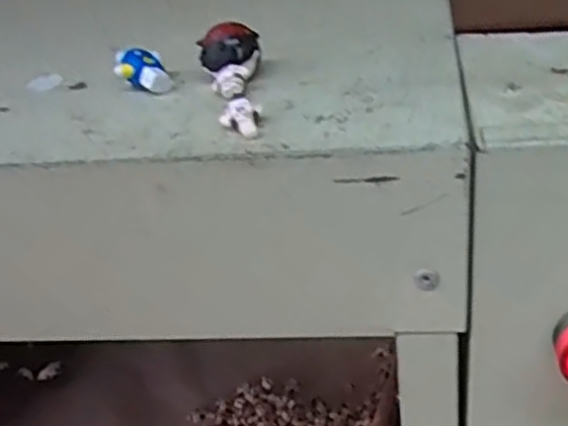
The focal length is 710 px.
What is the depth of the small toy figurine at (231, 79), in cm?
22.5
